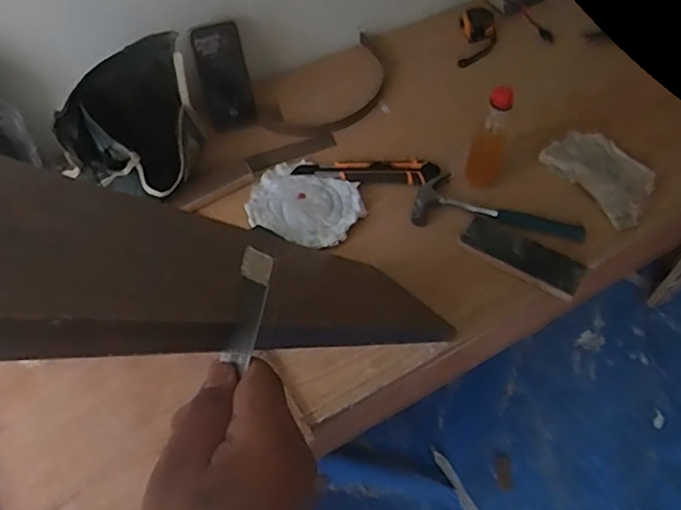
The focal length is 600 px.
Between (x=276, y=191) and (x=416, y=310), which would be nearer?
(x=416, y=310)

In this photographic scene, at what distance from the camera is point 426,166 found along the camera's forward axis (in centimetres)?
95.6

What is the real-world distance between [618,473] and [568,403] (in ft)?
0.571

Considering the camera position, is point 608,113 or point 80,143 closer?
point 80,143

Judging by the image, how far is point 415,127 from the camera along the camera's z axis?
103.3 cm

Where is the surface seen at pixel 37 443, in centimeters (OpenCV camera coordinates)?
(-37.6, 23.4, 74.7)

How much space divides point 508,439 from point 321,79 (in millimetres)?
868

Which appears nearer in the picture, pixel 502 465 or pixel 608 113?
pixel 608 113

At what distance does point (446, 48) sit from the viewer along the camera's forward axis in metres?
1.124

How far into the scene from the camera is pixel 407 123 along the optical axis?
103.6cm

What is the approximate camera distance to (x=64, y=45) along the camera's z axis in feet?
2.773

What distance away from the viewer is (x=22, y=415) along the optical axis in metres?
0.761

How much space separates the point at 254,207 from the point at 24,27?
0.392 meters

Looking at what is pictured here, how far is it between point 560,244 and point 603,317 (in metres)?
0.708

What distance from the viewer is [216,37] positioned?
95.5 centimetres

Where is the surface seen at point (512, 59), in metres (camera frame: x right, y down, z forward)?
(0.316, -0.360, 1.105)

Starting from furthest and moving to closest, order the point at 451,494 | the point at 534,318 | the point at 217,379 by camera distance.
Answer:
the point at 451,494 > the point at 534,318 > the point at 217,379

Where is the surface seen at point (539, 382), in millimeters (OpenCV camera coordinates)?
(460, 294, 1390)

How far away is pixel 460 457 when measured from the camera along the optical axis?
130.7 centimetres

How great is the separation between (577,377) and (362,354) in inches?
32.27

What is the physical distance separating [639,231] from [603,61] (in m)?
0.366

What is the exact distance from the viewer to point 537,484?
1.275m

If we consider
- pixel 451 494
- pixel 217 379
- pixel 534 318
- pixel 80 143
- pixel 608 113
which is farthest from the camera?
pixel 451 494
